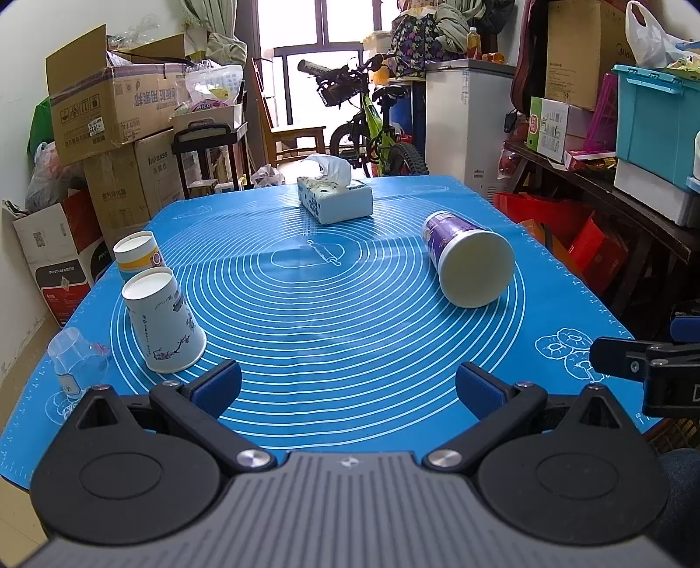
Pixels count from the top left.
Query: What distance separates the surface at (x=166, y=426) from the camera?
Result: The depth is 0.082 metres.
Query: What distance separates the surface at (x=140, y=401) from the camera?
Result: The depth is 0.083 metres.
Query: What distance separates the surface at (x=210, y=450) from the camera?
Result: The depth is 0.062 metres.
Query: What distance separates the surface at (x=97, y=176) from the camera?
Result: The depth is 0.719 metres.
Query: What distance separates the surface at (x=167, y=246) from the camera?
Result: The depth is 0.468 metres.
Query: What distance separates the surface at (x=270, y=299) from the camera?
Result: The depth is 0.339 metres.
